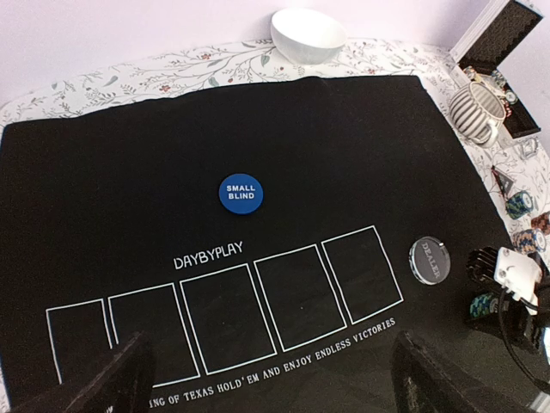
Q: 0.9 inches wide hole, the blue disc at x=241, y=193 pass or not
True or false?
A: False.
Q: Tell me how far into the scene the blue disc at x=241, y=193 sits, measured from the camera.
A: Roughly 320 millimetres from the viewpoint.
